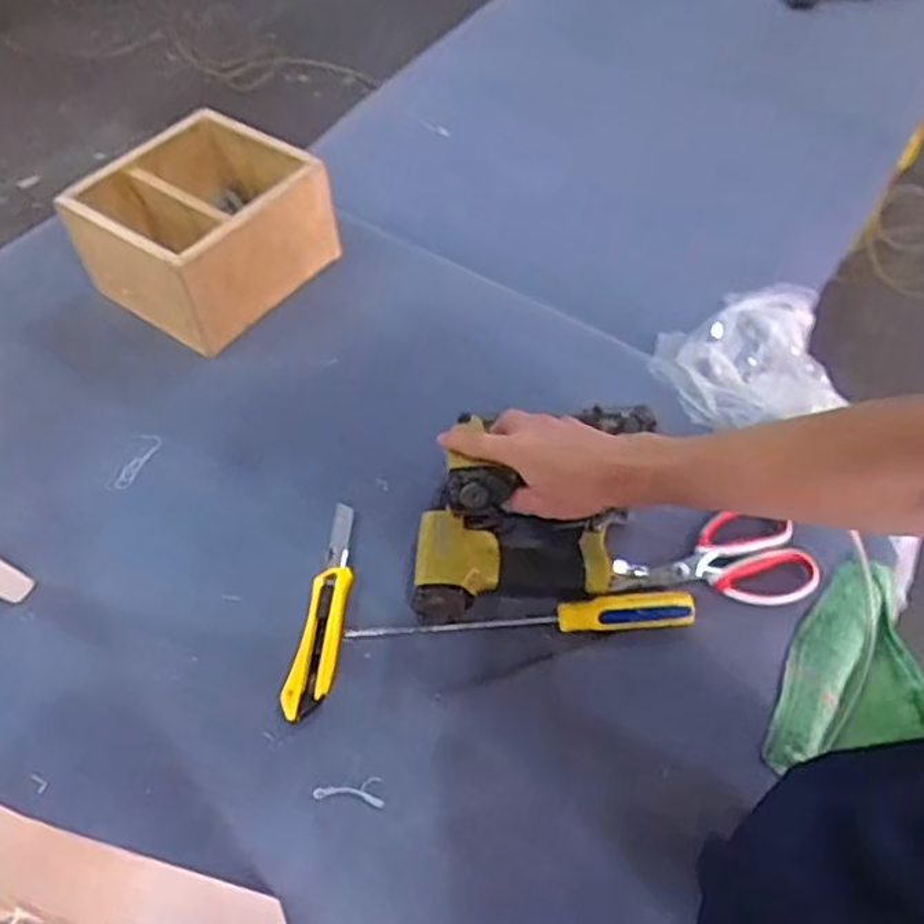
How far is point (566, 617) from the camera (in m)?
0.689
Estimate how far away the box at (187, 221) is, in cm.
94.2
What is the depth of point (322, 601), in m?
0.712
